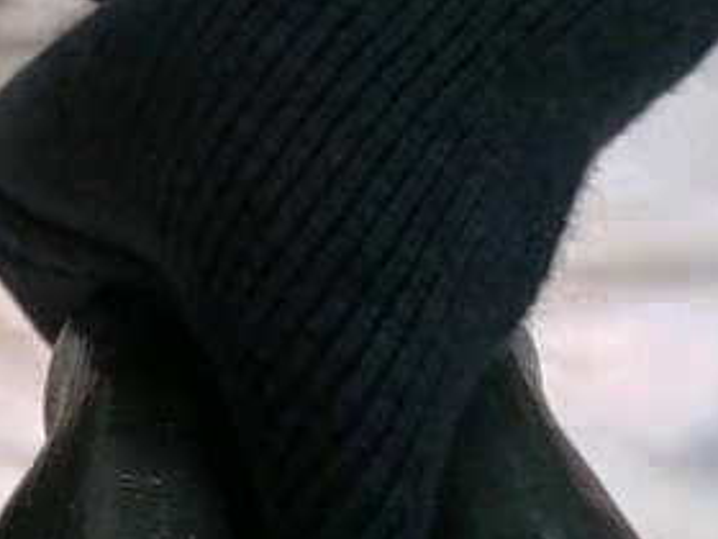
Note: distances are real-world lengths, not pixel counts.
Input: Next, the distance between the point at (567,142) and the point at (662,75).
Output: around 0.3 in
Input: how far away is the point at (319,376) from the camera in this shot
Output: around 2.2 in
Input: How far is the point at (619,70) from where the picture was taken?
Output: around 2.5 in
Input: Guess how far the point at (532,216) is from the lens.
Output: around 2.5 in
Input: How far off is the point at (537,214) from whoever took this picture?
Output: around 2.5 in
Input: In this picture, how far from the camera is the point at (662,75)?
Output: around 2.6 in
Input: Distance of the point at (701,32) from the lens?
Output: around 2.6 in
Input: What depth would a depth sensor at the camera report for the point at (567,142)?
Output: around 2.5 in
